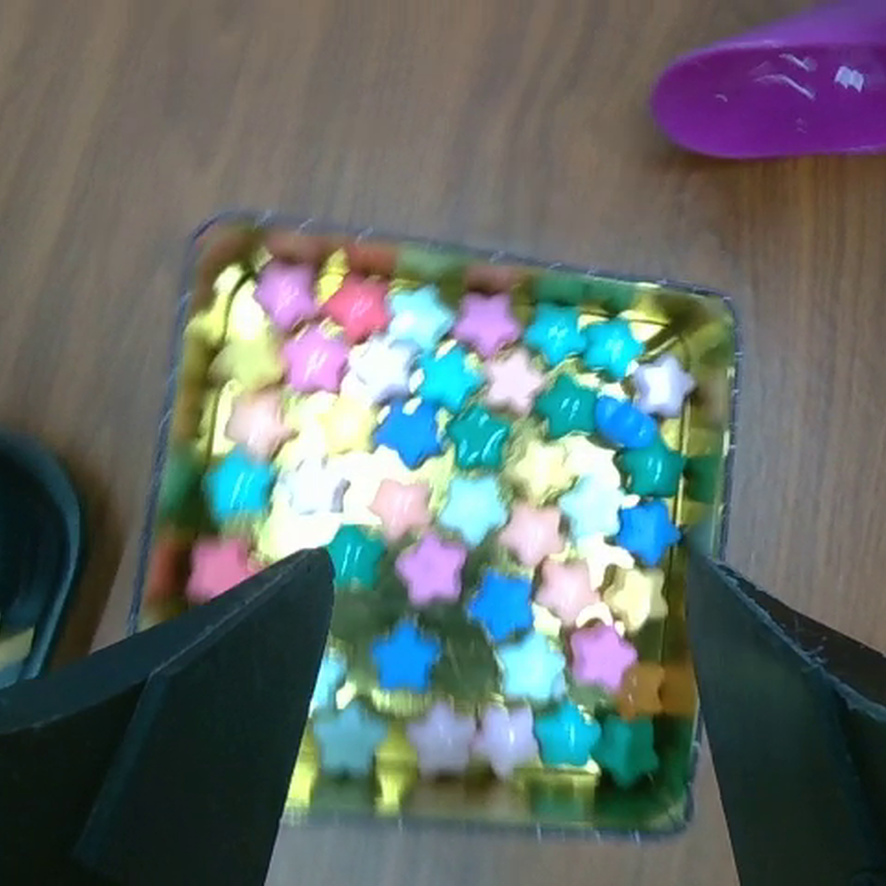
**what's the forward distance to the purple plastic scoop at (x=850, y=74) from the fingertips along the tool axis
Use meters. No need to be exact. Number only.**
0.18

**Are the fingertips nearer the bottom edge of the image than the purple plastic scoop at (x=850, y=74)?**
yes

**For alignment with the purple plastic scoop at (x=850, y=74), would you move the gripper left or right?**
right

